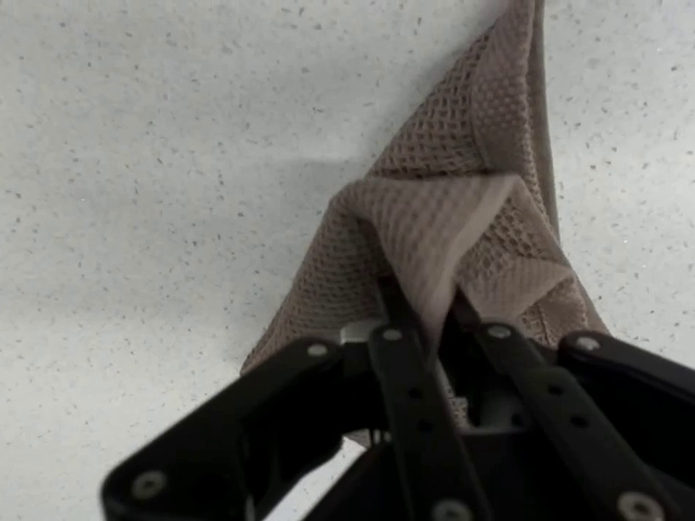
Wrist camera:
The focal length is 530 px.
distance camera pixel (263, 66)
I need it in cm. Digits only.

20.7

How far does the camera sit from pixel (216, 320)? I need it in cm. Digits only.

28.0

For the log: distance between pixel (169, 293) and pixel (216, 320)? I need it in cm. Digits only.

2.8

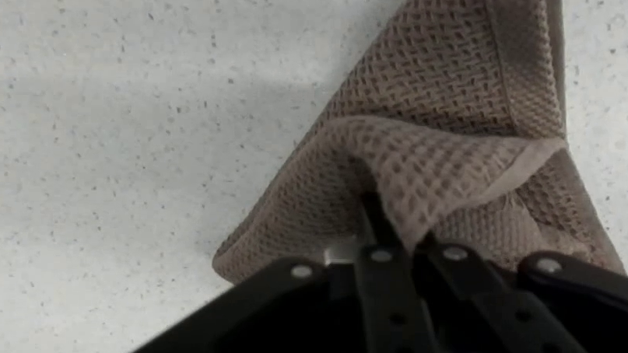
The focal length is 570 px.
distance camera pixel (224, 46)
I need it in cm. Digits only.

24.0

How far does the camera sit from pixel (493, 94)? I need it in cm. Digits only.

20.5

For the log: distance between pixel (465, 120) and pixel (78, 85)? I need it in cm. Digits only.

17.4

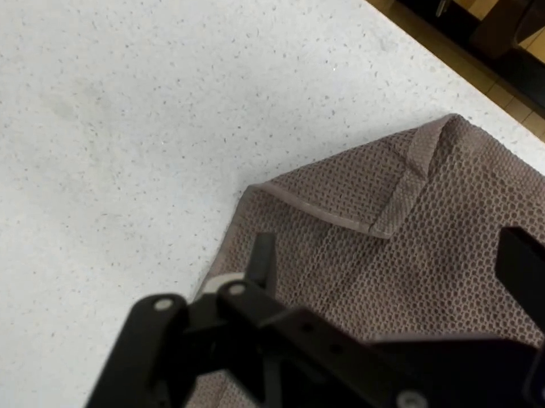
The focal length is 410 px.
distance camera pixel (320, 352)
I need it in cm. Digits only.

8.2

How far does the camera sit from pixel (114, 60)? I need it in cm. Digits only.

35.0

For the log: distance between pixel (339, 315) and pixel (114, 60)? I need it in cm. Digits only.

27.6

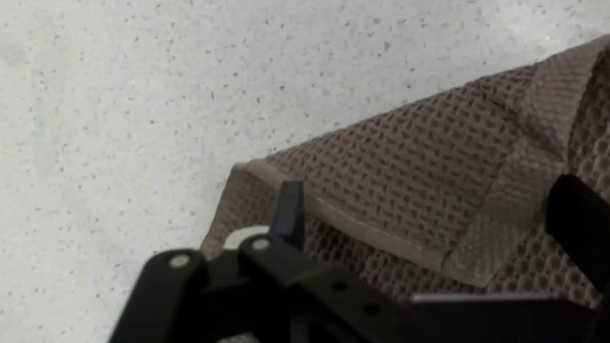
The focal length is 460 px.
distance camera pixel (187, 44)
I need it in cm. Digits only.

23.3

How far does the camera sit from pixel (373, 302)? I need it in cm. Digits only.

8.6

For the log: distance between pixel (244, 177) and pixel (179, 246)? I need it in cm. Digits only.

6.3

